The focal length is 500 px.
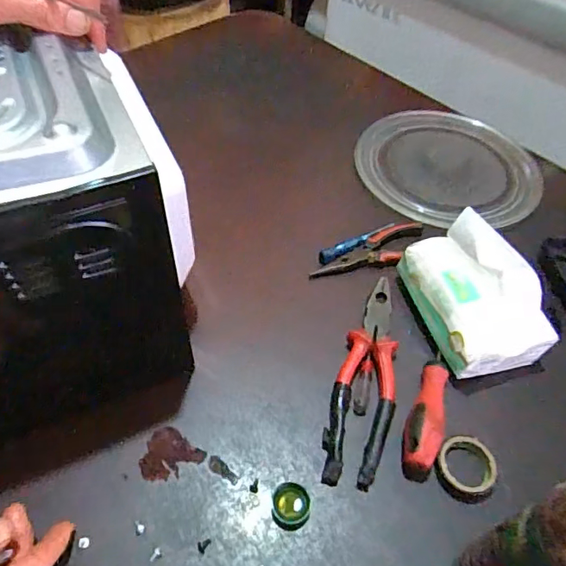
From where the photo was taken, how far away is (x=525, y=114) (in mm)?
1237

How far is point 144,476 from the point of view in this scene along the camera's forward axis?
416 millimetres

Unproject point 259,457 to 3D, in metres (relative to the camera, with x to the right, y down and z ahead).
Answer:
(-0.021, 0.154, 0.436)

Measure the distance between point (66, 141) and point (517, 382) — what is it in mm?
456

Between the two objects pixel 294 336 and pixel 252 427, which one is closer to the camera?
pixel 252 427

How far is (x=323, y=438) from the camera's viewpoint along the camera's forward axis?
437 mm

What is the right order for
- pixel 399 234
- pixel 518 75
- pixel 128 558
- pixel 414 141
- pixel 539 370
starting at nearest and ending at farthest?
pixel 128 558 → pixel 539 370 → pixel 399 234 → pixel 414 141 → pixel 518 75

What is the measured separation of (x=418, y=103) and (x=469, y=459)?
1.897 ft

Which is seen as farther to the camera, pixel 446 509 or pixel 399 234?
pixel 399 234

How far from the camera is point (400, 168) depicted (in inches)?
27.04

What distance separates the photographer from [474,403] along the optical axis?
47.9 cm

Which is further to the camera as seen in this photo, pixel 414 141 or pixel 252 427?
pixel 414 141

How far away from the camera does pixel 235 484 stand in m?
0.418

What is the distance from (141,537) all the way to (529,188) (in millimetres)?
633

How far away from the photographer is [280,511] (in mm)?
394

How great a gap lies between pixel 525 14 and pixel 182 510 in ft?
4.062

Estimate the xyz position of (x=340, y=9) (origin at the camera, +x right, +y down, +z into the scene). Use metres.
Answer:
(0.153, -0.728, 1.322)

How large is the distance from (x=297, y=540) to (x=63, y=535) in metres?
0.177

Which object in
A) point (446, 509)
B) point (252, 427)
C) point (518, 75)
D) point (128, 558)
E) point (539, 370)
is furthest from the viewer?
point (518, 75)

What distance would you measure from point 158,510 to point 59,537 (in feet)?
0.240

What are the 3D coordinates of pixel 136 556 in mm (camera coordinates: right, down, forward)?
(-111, 208, 375)

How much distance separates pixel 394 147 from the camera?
716mm

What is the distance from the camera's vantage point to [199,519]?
1.301ft
